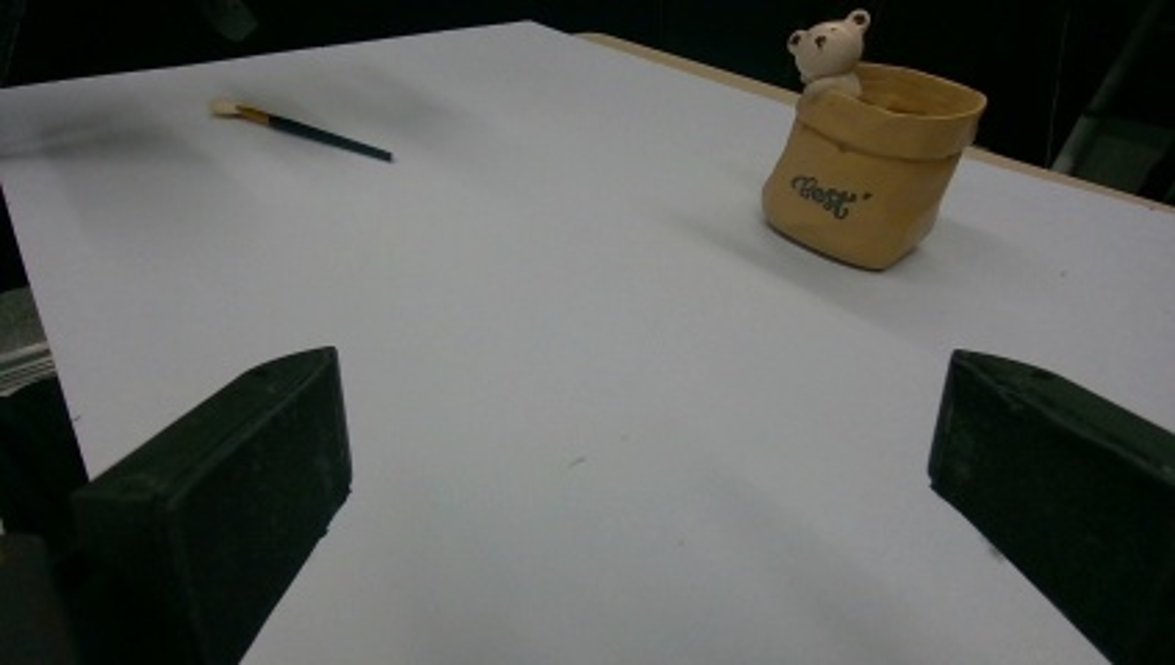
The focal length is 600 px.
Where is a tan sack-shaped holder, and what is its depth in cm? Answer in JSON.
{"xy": [857, 181], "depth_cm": 27.0}
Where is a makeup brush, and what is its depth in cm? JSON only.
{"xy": [225, 106], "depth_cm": 42.6}
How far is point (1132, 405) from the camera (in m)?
0.225
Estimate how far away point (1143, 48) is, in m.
1.224
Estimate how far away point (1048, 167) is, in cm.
146.2
